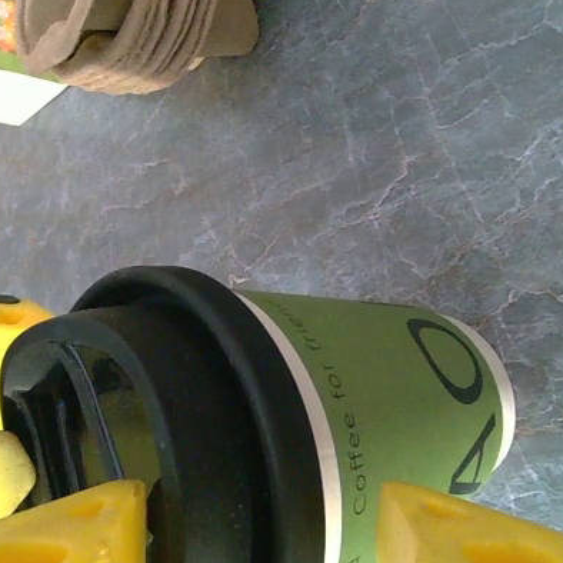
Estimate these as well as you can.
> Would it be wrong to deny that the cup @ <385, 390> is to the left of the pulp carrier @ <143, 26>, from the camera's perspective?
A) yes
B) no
B
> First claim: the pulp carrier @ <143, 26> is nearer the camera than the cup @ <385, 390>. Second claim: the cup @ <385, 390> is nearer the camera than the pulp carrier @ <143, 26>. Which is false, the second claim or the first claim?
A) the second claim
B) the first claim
B
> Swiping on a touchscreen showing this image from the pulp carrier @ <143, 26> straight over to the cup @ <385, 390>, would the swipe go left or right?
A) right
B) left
A
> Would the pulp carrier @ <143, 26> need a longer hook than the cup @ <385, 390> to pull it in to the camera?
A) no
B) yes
B
